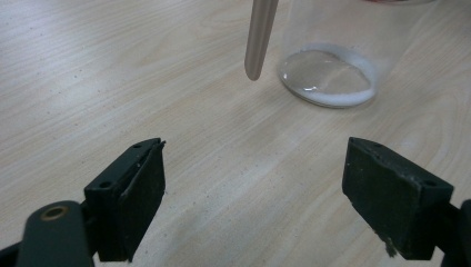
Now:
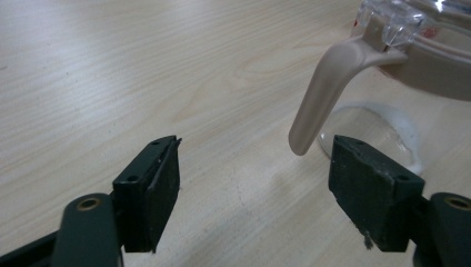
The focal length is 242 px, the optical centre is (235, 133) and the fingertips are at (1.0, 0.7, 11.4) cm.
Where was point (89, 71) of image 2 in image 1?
[54, 26]
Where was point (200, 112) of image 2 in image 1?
[166, 57]
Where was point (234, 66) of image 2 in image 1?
[201, 17]
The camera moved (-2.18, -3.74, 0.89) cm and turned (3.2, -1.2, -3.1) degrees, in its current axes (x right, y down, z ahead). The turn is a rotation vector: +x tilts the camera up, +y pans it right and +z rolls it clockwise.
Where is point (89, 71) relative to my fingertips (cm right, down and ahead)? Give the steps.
Match in image 1: (54, 26)
Lens distortion: small
Without the rotation = (54, 26) rotated by (-3.2, 1.2, 3.1) degrees = (71, 34)
Disparity in y = 34 - 71 = -37 px
Pixels from centre = 34 - 133 = -99 px
Depth = (focal length * move down - pixels from centre * move ahead) / disparity = (242 * (-3.74) - (-99) * 0.89) / (-37) = (-905.08 - (-88.11)) / (-37) = -816.97 / (-37) = 22.1 cm
Right of the camera: about -13.5 cm
Down from the camera: about -5.7 cm
Offset = (right, down, depth) - fingertips = (-13.5, -5.7, 22.1) - (1.0, 0.7, 11.4) = (-14.5, -6.4, 10.7) cm
Is that point where the fingertips would close? no
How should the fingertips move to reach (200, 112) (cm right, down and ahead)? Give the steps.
Match in image 1: (166, 57)
Lens distortion: small
Without the rotation = (166, 57) rotated by (-3.2, 1.2, 3.1) degrees = (176, 69)
Disparity in y = 69 - 112 = -43 px
Pixels from centre = 69 - 133 = -64 px
Depth = (focal length * move down - pixels from centre * move ahead) / disparity = (242 * (-3.74) - (-64) * 0.89) / (-43) = (-905.08 - (-56.96)) / (-43) = -848.12 / (-43) = 19.7 cm
Right of the camera = (x - centre x) * depth / focal length = (200 - 235) * 19.7 / 242 = -2.8 cm
Down from the camera = (y - centre y) * depth / focal length = (112 - 133) * 19.7 / 242 = -1.7 cm
Offset = (right, down, depth) - fingertips = (-2.8, -1.7, 19.7) - (1.0, 0.7, 11.4) = (-3.8, -2.4, 8.3) cm
Is that point where the fingertips would close? no
